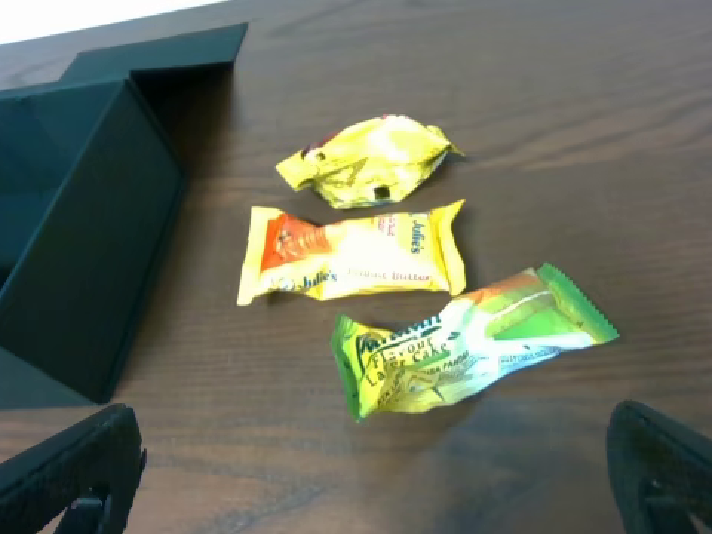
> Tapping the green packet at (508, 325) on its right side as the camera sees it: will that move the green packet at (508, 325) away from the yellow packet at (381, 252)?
no
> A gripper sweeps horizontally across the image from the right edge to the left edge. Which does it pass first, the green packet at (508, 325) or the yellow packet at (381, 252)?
the green packet
